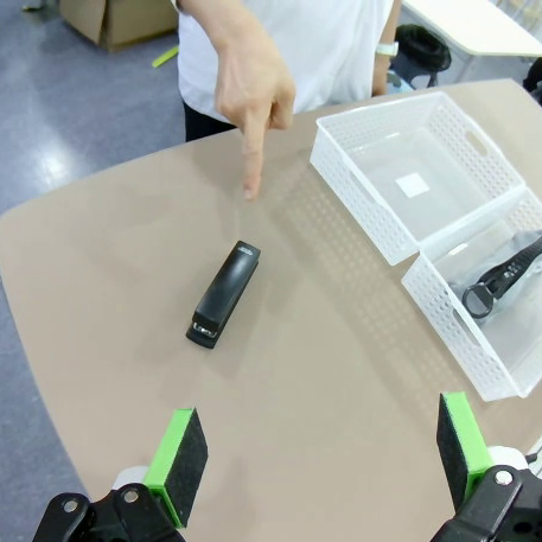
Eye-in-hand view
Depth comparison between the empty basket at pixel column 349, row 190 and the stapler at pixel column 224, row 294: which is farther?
empty basket

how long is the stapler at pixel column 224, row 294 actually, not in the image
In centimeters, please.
11.9

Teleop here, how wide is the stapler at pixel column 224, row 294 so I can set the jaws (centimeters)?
3.2

